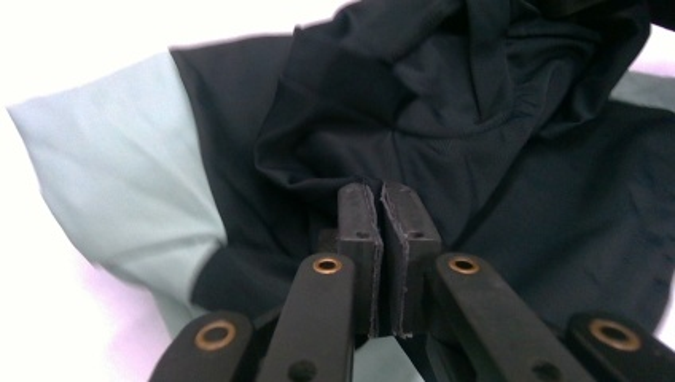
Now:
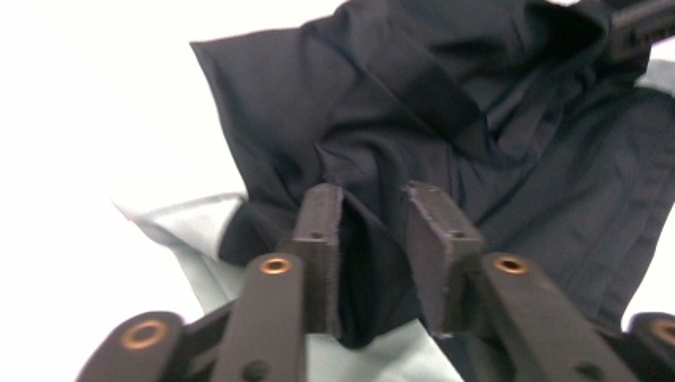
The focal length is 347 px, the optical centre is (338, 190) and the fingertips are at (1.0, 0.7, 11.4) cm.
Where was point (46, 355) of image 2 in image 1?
out of view
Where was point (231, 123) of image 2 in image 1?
[213, 148]
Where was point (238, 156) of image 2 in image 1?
[216, 190]
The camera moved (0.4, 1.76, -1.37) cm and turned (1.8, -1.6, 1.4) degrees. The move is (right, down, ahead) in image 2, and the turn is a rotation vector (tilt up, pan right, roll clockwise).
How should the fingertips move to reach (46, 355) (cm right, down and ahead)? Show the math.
Same point in image 1: out of view, so can't triangulate
Depth ≈ 12.6 cm
Right of the camera = (x - centre x) * depth / focal length = (46 - 338) * 12.6 / 347 = -10.6 cm
Down from the camera = (y - centre y) * depth / focal length = (355 - 190) * 12.6 / 347 = 6.0 cm
From the fingertips = (right, down, depth) - fingertips = (-10.6, 6.0, 12.6) - (1.0, 0.7, 11.4) = (-11.6, 5.3, 1.2) cm
If I closed now, would that point be between the fingertips? no
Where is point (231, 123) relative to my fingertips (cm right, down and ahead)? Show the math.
Same point in image 1: (213, 148)
Lens distortion: small
Corrected for the turn = (213, 148) rotated by (-1.8, 1.6, -1.4) degrees = (223, 162)
Disparity in y = 162 - 123 = 39 px
Pixels from centre = 162 - 190 = -28 px
Depth = (focal length * move down - pixels from centre * move ahead) / disparity = (347 * 1.76 - (-28) * (-1.37)) / 39 = (610.72 - 38.36) / 39 = 572.36 / 39 = 14.7 cm
Right of the camera = (x - centre x) * depth / focal length = (231 - 338) * 14.7 / 347 = -4.5 cm
Down from the camera = (y - centre y) * depth / focal length = (123 - 190) * 14.7 / 347 = -2.8 cm
From the fingertips = (right, down, depth) - fingertips = (-4.5, -2.8, 14.7) - (1.0, 0.7, 11.4) = (-5.5, -3.5, 3.3) cm
If I closed now, would that point be between the fingertips? no
